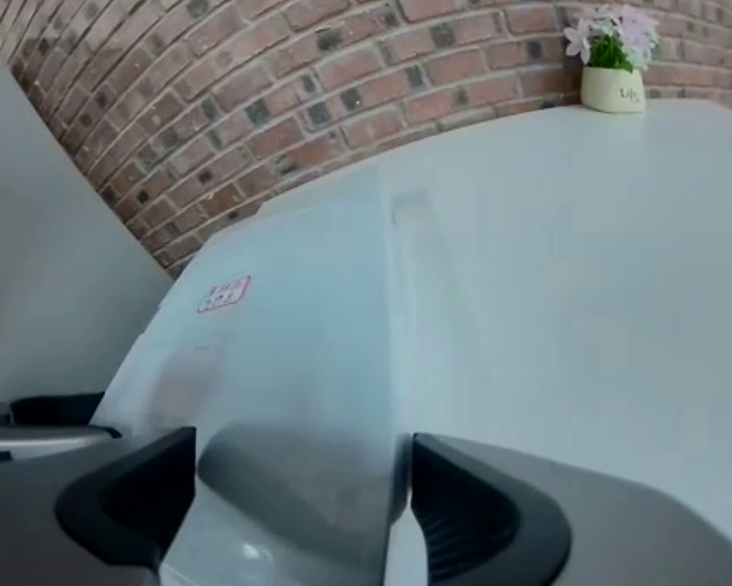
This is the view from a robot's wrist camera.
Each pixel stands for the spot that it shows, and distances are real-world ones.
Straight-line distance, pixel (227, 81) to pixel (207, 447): 55 centimeters.
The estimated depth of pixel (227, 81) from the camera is 35 centimeters.
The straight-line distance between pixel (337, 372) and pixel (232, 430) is 5 centimeters.
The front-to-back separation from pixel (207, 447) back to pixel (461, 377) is 8 centimeters.
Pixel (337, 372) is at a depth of 9 centimeters.
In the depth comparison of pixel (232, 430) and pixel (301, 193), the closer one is pixel (232, 430).
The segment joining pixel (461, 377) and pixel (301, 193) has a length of 44 centimeters.
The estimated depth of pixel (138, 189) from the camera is 45 centimeters.
